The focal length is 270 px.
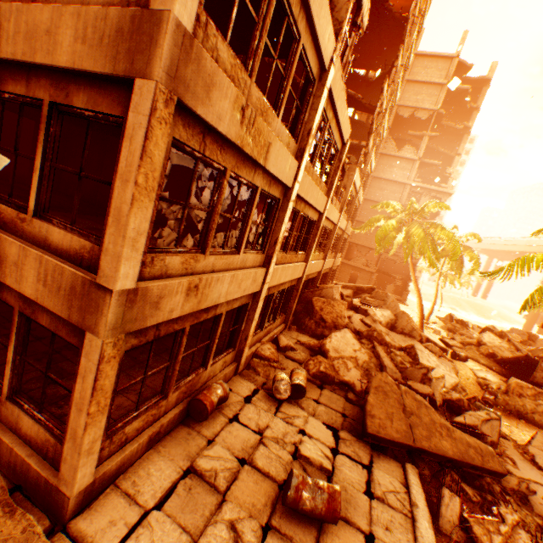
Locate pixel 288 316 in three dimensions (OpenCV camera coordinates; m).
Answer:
(0.83, 2.13, 12.95)

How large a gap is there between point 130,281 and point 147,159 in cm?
147

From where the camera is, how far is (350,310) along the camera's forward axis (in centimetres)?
1558

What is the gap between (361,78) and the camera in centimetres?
2259

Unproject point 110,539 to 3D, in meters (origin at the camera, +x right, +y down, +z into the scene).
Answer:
(-2.22, 3.69, 3.75)

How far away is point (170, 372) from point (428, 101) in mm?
43740

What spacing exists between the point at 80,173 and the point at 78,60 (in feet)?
4.18

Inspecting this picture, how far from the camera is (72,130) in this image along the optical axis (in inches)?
430

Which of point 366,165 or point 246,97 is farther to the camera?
point 366,165

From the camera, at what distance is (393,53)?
22.8 metres

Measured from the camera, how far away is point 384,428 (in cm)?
703

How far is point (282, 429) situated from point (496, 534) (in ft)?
15.0

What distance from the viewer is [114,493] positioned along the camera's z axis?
14.1 ft

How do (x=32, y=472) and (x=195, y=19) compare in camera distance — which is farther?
(x=32, y=472)

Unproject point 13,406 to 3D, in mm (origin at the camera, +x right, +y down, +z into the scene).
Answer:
(-4086, 2148, 4309)

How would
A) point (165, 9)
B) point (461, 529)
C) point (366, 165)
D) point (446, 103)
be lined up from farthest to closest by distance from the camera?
point (446, 103), point (366, 165), point (461, 529), point (165, 9)

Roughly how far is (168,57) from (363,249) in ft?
126

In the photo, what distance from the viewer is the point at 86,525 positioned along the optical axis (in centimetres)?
380

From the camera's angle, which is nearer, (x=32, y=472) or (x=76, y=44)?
(x=76, y=44)

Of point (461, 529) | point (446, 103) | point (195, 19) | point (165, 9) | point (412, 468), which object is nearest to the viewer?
point (165, 9)

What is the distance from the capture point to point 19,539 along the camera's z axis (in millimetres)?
3113

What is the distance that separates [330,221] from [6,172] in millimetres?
15501

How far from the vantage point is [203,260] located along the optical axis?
494 cm
